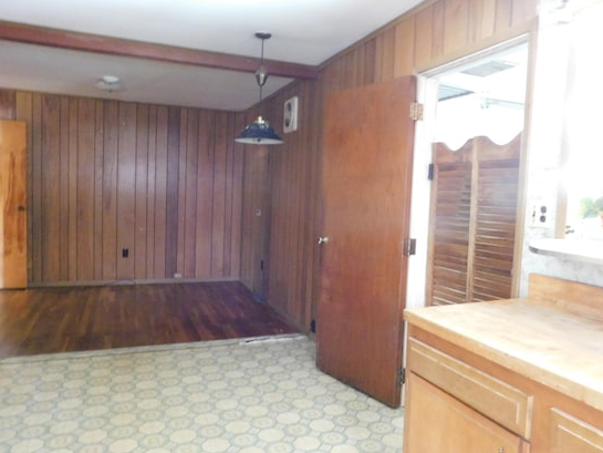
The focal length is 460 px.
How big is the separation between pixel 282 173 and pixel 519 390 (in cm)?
399

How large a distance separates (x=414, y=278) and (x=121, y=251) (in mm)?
4598

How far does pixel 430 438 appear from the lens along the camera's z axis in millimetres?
1476

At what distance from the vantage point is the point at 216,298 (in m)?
5.47

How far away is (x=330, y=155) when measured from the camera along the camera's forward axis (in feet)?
10.8

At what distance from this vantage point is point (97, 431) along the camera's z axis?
2419mm

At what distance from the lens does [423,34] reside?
2610mm

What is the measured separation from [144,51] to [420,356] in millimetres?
3123

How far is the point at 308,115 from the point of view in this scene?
421 centimetres

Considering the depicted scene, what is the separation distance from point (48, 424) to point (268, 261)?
10.2 feet

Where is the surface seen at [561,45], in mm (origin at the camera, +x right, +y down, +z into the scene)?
(1017, -705, 1773)

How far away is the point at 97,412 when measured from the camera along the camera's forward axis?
8.62ft

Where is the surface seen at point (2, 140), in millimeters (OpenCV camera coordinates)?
(-3532, -1020, 5537)

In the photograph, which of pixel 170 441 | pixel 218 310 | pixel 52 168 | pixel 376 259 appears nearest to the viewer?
pixel 170 441

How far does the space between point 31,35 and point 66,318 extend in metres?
2.54

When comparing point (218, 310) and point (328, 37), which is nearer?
point (328, 37)

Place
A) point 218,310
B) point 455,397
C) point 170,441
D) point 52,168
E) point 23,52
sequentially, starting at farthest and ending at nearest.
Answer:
1. point 52,168
2. point 218,310
3. point 23,52
4. point 170,441
5. point 455,397

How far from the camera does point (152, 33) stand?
11.0 ft

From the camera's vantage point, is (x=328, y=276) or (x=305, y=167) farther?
(x=305, y=167)

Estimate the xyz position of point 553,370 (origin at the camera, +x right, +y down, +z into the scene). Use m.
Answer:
(0.59, 0.34, 1.05)

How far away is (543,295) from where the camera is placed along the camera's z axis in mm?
1736

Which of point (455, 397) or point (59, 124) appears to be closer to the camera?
point (455, 397)

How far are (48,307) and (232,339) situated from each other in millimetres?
2251
